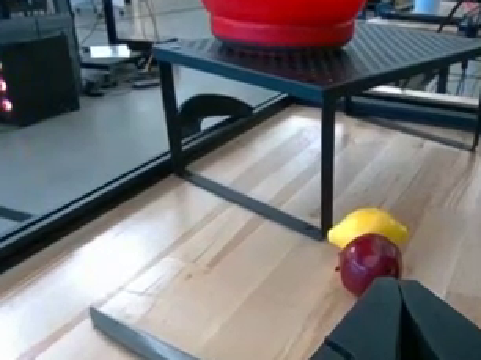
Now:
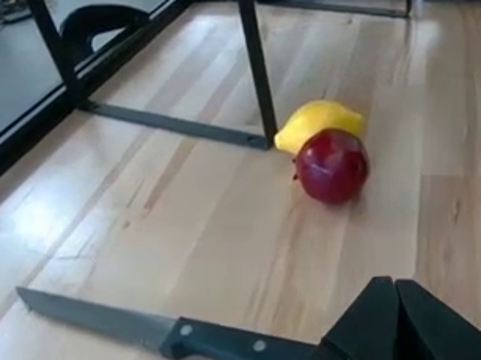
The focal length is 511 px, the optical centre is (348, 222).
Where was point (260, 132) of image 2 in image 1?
[317, 225]
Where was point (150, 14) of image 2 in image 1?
[253, 109]
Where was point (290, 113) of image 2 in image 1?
[345, 214]
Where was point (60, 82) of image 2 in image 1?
[167, 150]
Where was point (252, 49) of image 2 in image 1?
[324, 157]
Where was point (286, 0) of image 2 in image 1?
[371, 117]
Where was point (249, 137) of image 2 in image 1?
[307, 227]
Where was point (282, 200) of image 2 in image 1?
[321, 285]
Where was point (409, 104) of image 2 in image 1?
[454, 227]
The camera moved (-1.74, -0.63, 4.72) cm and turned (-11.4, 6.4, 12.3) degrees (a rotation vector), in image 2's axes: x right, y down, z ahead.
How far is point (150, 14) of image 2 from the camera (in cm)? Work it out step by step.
In image 1: (253, 109)
Lens distortion: small
With the camera's turn undone = (253, 109) rotated by (11.4, -6.4, -12.3) degrees = (149, 23)
Disparity in y = 23 - 14 = 9 px, too small to triangulate
Estimated depth ≈ 61.9 cm
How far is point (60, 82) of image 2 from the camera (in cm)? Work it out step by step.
In image 1: (167, 150)
Lens distortion: small
With the camera's turn undone = (167, 150) rotated by (11.4, -6.4, -12.3) degrees = (67, 88)
Disparity in x = 67 - 60 = 7 px, too small to triangulate
Estimated depth ≈ 48.1 cm
